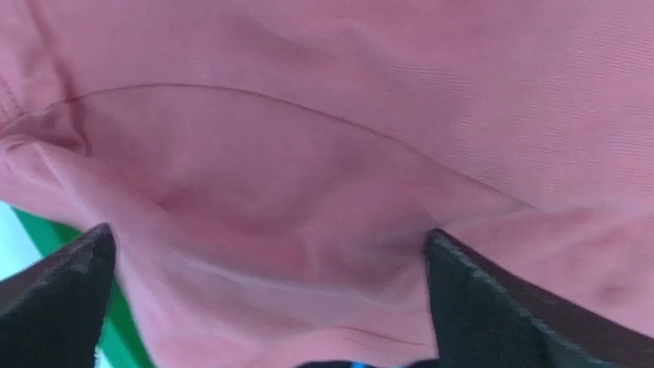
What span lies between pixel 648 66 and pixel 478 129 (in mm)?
38

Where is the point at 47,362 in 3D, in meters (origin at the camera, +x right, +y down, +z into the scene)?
(-0.047, 0.030, 0.100)

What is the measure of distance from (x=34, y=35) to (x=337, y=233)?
0.100 meters

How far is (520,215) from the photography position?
0.514ft

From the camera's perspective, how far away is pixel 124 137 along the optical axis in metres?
0.165

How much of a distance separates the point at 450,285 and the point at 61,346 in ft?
0.251

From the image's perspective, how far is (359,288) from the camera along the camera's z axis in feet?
0.533

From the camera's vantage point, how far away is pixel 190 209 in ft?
0.545

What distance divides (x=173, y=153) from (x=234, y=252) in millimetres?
32

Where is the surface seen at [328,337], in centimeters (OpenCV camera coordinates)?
(0.0, 4.4, 17.9)

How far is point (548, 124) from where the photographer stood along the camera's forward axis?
14.3 centimetres

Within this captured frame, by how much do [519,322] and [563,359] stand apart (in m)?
0.013

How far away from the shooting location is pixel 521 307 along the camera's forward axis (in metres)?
0.098

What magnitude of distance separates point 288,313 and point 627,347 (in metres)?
0.102

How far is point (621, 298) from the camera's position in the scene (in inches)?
6.60

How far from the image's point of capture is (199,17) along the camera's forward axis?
0.149 meters

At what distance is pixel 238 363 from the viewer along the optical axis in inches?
7.27

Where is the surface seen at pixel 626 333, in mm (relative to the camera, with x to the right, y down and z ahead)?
(42, 21, 90)
